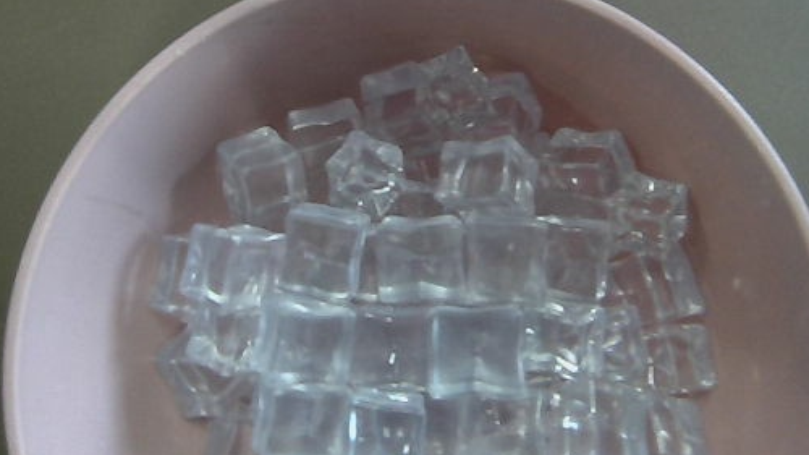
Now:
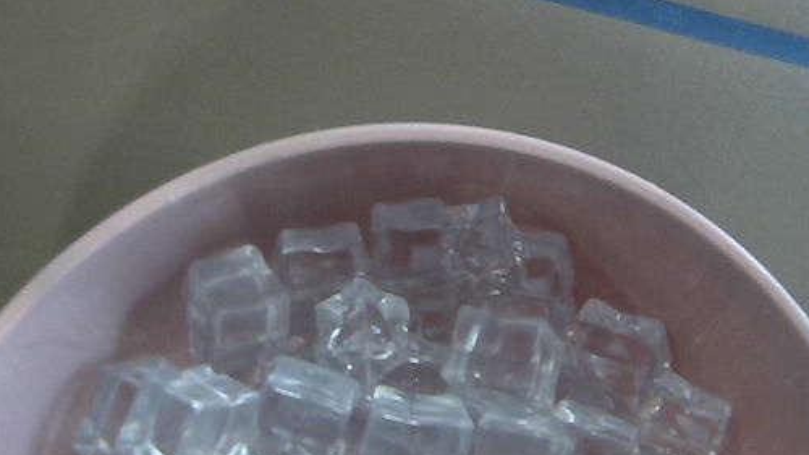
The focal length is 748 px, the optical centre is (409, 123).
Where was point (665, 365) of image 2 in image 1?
[629, 167]
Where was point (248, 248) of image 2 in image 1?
[264, 129]
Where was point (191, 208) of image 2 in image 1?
[200, 68]
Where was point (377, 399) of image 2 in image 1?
[386, 224]
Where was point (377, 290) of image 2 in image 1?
[372, 139]
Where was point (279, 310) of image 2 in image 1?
[295, 171]
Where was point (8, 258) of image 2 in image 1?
hidden
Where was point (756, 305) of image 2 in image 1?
[665, 72]
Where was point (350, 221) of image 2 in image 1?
[345, 97]
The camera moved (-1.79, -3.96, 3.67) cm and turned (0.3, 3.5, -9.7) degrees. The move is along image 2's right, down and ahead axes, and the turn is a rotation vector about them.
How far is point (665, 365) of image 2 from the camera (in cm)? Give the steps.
Match in image 1: (629, 167)
Lens distortion: small
With the camera's turn undone = (629, 167) rotated by (-0.3, -3.5, 9.7) degrees = (570, 202)
Disparity in y = 202 - 365 = -163 px
Pixels from centre = 202 - 123 = 79 px
Depth = (focal length · move down - pixels from centre · move ahead) / disparity = (748 · (-3.96) - 79 · 3.67) / (-163) = (-2962.08 - 289.93) / (-163) = -3252.01 / (-163) = 20.0 cm
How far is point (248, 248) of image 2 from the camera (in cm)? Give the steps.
Match in image 1: (264, 129)
Lens distortion: small
With the camera's turn undone = (264, 129) rotated by (-0.3, -3.5, 9.7) degrees = (217, 104)
Disparity in y = 104 - 248 = -144 px
Pixels from centre = 104 - 123 = -19 px
Depth = (focal length · move down - pixels from centre · move ahead) / disparity = (748 · (-3.96) - (-19) · 3.67) / (-144) = (-2962.08 - (-69.73)) / (-144) = -2892.35 / (-144) = 20.1 cm
